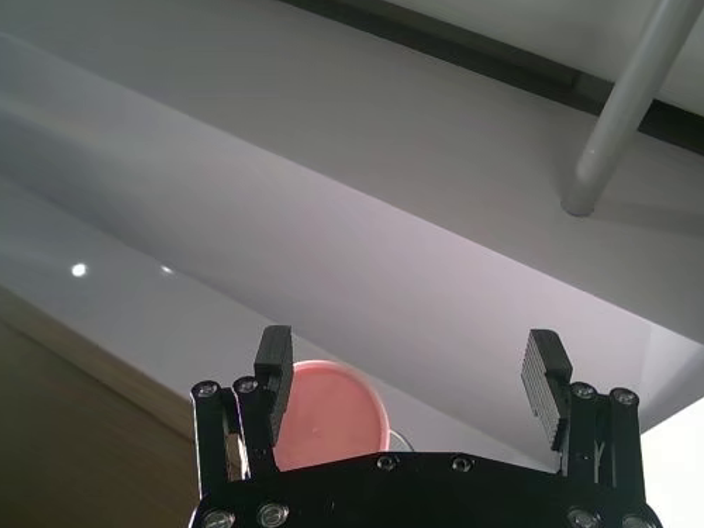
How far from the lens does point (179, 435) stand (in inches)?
45.88

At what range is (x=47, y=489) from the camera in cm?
112.8

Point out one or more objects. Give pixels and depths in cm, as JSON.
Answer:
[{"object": "grey ceiling pipe", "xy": [637, 72], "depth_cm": 60.9}]

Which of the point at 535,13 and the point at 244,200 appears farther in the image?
the point at 244,200

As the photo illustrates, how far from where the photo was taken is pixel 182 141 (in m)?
0.909

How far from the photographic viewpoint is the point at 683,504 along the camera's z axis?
1.823 feet

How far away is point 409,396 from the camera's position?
117.2 cm

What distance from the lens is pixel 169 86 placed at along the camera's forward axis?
34.89 inches

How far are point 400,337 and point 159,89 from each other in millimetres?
578

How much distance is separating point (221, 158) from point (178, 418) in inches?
23.45

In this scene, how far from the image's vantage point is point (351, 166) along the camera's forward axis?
805 mm

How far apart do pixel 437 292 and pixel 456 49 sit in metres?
0.465

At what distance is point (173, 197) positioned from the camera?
3.484ft

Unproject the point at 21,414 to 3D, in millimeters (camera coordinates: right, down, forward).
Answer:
(-709, 324, 1202)

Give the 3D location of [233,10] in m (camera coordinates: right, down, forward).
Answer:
(-0.218, -0.465, 1.030)

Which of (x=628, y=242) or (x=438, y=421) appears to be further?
(x=438, y=421)

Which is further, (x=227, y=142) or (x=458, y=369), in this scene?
(x=458, y=369)

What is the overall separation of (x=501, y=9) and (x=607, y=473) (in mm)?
886
